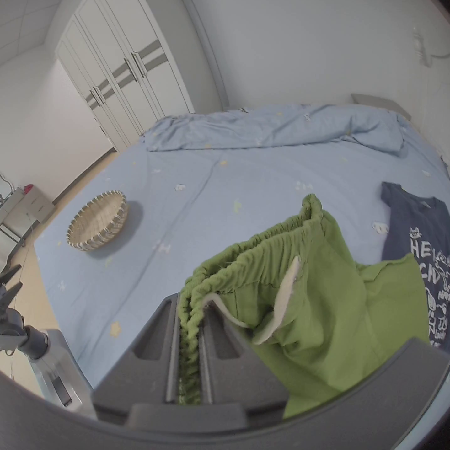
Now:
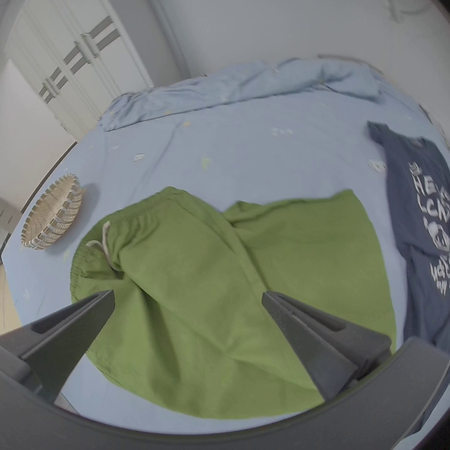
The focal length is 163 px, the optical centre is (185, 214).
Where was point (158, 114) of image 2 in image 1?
[198, 146]
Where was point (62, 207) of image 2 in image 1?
[112, 221]
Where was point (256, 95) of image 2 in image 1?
[287, 142]
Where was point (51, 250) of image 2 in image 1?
[93, 253]
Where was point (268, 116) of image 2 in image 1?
[295, 167]
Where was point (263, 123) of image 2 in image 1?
[289, 175]
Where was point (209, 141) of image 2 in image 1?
[241, 185]
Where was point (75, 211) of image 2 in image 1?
[120, 226]
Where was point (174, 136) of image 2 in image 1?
[211, 174]
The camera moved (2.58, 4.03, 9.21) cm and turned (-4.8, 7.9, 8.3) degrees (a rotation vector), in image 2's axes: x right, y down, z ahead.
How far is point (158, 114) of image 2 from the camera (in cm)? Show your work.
In image 1: (198, 146)
Lens distortion: too large to triangulate
Estimated depth ~ 62.6 cm
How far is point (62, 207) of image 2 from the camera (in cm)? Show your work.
In image 1: (112, 221)
Lens distortion: too large to triangulate
Estimated depth ~ 35.0 cm
